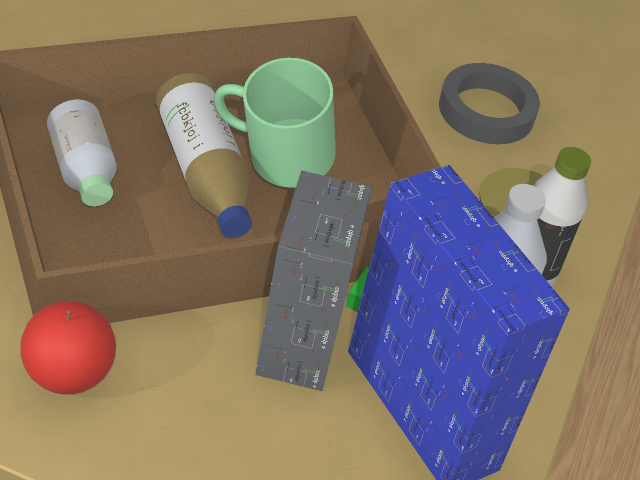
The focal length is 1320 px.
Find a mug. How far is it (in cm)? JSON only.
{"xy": [285, 105], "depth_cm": 132.1}
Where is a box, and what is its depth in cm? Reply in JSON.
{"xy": [453, 325], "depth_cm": 102.1}
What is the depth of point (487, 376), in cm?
99.8
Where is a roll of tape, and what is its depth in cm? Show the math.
Pixel: (483, 123)
Endpoints: (442, 88), (535, 119)
Size in the image = sqrt((535 - 442)^2 + (119 - 88)^2) = 98 px
Physical size ≈ 10.6 cm
Depth = focal length * physical size / size in the image = 1320 * 10.6 / 98 = 142.8 cm
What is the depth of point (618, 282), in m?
2.341
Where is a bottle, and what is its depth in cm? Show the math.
Pixel: (206, 151)
Endpoints: (180, 166), (236, 145)
Size in the image = sqrt((236 - 180)^2 + (166 - 145)^2) = 60 px
Physical size ≈ 5.8 cm
Depth = focal length * physical size / size in the image = 1320 * 5.8 / 60 = 127.6 cm
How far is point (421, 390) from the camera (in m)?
1.097
